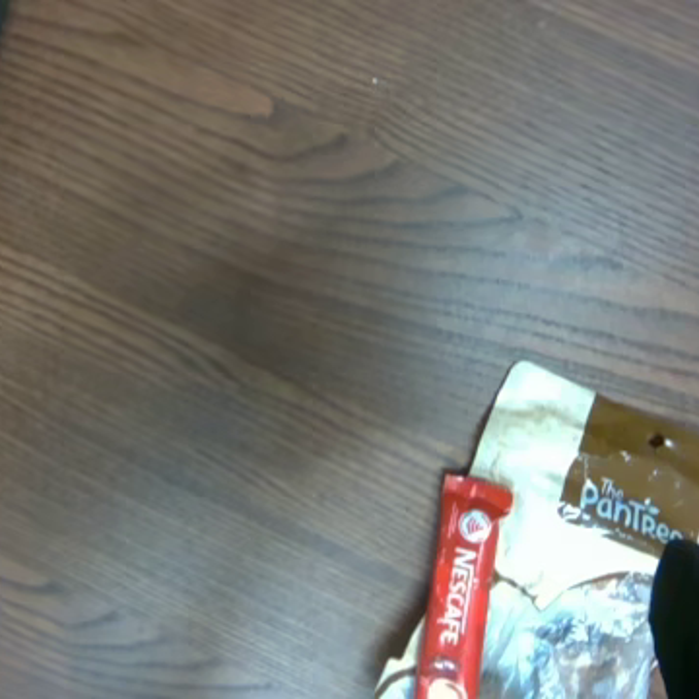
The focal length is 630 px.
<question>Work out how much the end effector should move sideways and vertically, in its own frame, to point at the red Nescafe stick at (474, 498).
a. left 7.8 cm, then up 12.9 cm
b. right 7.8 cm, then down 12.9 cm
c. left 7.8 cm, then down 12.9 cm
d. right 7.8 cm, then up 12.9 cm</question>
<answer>b.</answer>
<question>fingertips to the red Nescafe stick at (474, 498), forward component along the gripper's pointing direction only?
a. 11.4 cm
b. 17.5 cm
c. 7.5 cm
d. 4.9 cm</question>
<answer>b.</answer>
